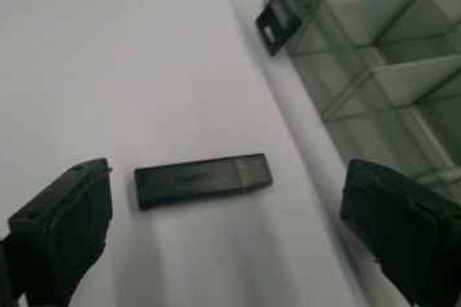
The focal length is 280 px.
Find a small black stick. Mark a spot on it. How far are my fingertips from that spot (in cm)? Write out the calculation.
Where the fingertips would meet: pixel (223, 169), depth: about 11.2 cm
Small black stick: pixel (202, 179), depth: about 12.1 cm
Ahead = object depth - fingertip depth = 12.1 - 11.2 = 0.9 cm
Right of the fingertips: about -0.8 cm
Down from the fingertips: about 0.5 cm
Straight-line distance = sqrt(ahead^2 + right^2 + down^2) = sqrt(0.9^2 + (-0.8)^2 + 0.5^2) = 1.3 cm
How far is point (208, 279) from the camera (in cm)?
11.2
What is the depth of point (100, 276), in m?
0.108
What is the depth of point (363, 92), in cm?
11.9
